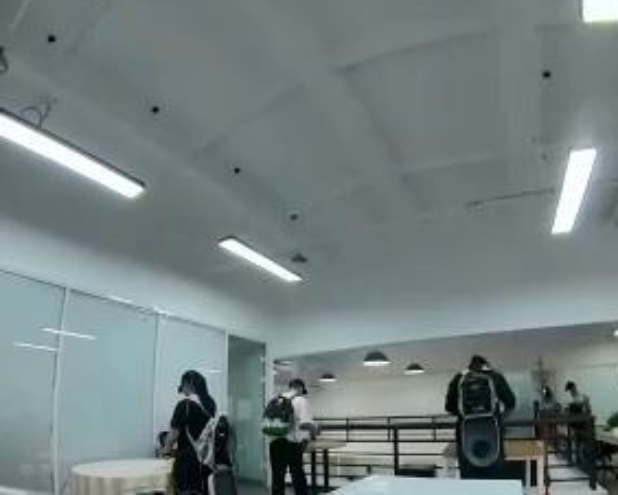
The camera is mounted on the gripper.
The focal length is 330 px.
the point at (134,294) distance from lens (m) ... 3.57
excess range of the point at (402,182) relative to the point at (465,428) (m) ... 1.57
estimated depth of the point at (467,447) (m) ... 2.17
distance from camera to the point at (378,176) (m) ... 3.77
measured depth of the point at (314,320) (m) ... 5.13
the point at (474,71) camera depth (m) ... 2.54
